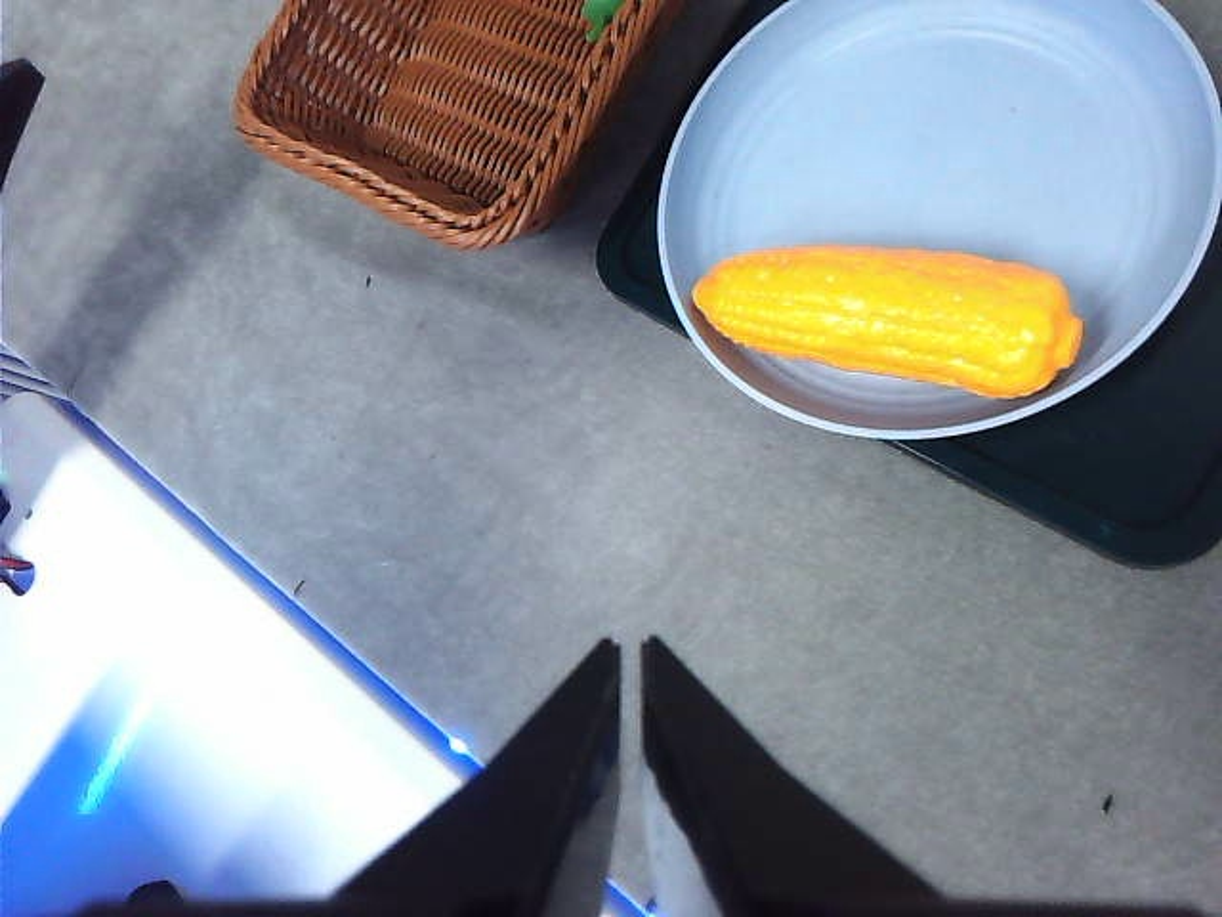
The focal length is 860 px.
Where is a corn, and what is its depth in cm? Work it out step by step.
Pixel: (974, 323)
Opposite edges: (708, 274), (1080, 344)
Size in pixels = sqrt((1080 - 708)^2 + (344 - 274)^2) = 379 px
True size: about 12.9 cm
Distance from the camera = focal length * true size / size in pixels = 860 * 12.9 / 379 = 29.3 cm
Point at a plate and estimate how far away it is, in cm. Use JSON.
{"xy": [1037, 132], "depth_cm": 33.1}
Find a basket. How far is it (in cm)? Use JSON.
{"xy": [451, 113], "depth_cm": 43.8}
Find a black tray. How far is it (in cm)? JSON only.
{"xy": [1117, 467], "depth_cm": 29.7}
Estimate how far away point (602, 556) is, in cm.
36.3
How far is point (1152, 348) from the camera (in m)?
0.301
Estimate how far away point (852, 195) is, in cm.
35.5
